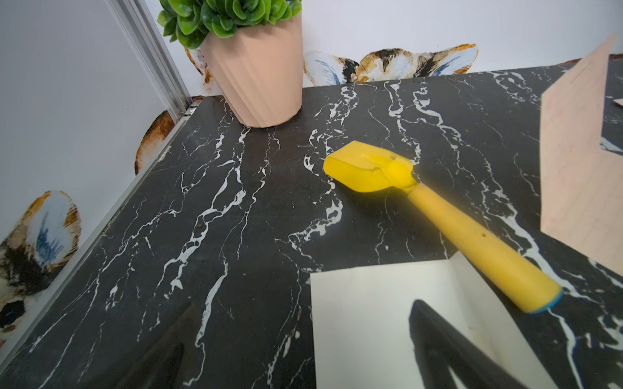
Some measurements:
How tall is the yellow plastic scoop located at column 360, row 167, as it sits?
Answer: 3.0 centimetres
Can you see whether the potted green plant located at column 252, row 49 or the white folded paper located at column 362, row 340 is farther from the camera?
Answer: The potted green plant
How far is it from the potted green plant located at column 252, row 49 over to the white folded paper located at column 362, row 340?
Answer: 26.6 centimetres
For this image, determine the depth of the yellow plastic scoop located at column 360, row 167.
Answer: 20.9 centimetres
